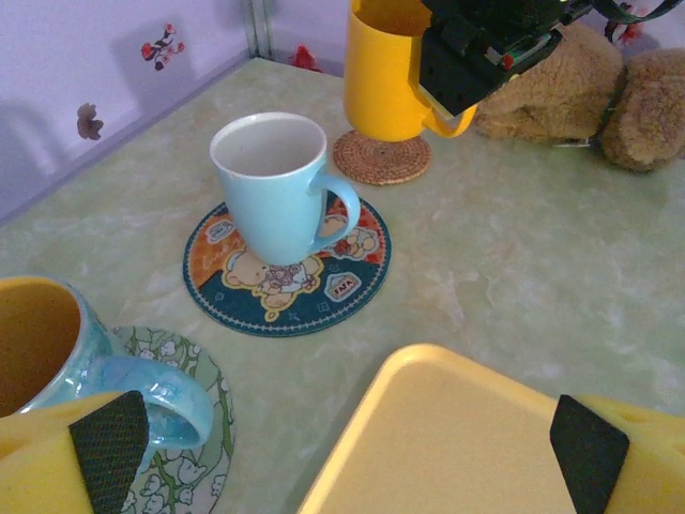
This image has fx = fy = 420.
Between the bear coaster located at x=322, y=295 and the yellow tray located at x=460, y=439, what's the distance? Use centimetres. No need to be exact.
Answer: The distance is about 15 centimetres.
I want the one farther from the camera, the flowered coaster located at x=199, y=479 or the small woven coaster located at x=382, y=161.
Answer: The small woven coaster lies farther out.
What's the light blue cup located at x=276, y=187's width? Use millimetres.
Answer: Somewhere near 80 millimetres.
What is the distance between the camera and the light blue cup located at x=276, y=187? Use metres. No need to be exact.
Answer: Roughly 0.28 metres.
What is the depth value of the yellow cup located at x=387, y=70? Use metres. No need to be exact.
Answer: The camera is 0.30 metres from the yellow cup located at x=387, y=70.
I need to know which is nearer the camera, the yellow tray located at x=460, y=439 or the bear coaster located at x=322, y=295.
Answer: The closer one is the yellow tray.
